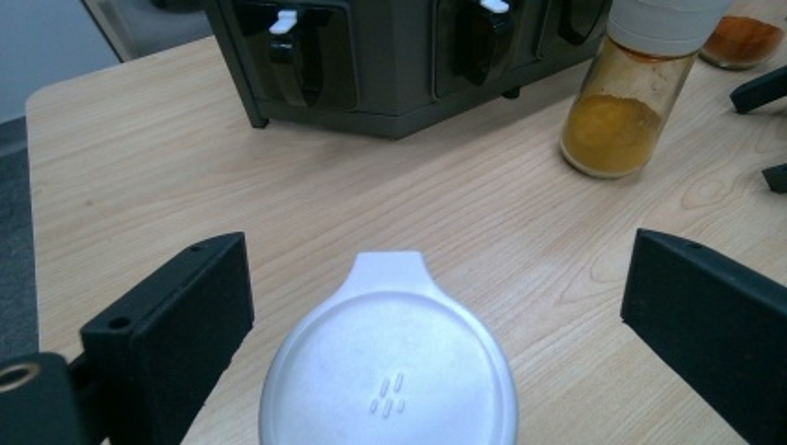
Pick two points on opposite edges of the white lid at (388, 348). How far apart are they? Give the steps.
Real size ≈ 5.2 cm
Opposite edges: (279, 348), (500, 348)
Size in pixels = 500 − 279 = 221 px
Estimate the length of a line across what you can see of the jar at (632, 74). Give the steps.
Real size ≈ 5.4 cm
Opposite edges: (596, 56), (677, 97)
Size in pixels = √((677 − 596)² + (97 − 56)²) = 91 px
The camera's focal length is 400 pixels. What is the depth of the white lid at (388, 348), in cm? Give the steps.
Depth = focal length × real size ÷ size in pixels = 400 × 5.2 ÷ 221 = 9.4 cm
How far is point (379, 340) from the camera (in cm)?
9.6
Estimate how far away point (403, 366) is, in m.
0.092
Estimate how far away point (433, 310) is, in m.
0.099
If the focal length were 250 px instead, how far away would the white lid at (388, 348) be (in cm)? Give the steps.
Depth = focal length × real size ÷ size in pixels = 250 × 5.2 ÷ 221 = 5.9 cm
